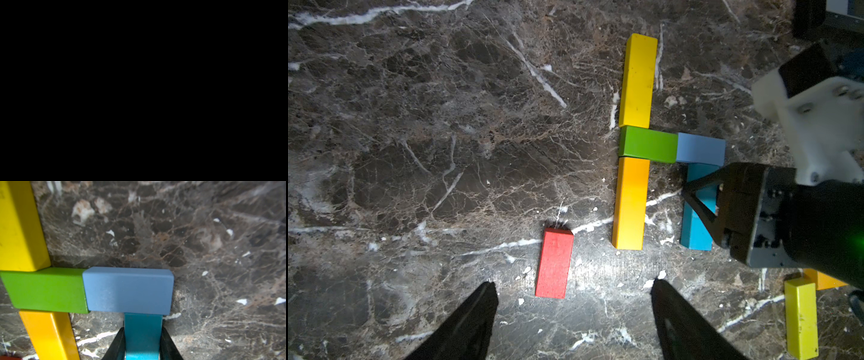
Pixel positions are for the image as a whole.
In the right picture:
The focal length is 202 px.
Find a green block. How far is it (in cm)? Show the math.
Location: (645, 145)
Endpoints: (619, 140), (678, 148)
Size in pixels = sqrt((678 - 619)^2 + (148 - 140)^2) = 60 px
Physical size: about 6.5 cm
Depth = focal length * physical size / size in pixels = 202 * 6.5 / 60 = 21.9 cm
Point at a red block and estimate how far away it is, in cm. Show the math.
Location: (554, 263)
Endpoints: (538, 258), (569, 263)
Size in pixels = sqrt((569 - 538)^2 + (263 - 258)^2) = 31 px
Physical size: about 3.2 cm
Depth = focal length * physical size / size in pixels = 202 * 3.2 / 31 = 20.9 cm
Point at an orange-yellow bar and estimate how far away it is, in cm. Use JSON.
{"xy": [630, 202], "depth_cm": 21.2}
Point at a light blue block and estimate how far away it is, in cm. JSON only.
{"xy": [699, 148], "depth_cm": 22.4}
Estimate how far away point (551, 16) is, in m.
0.211
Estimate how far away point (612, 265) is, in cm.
22.5
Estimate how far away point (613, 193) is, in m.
0.225
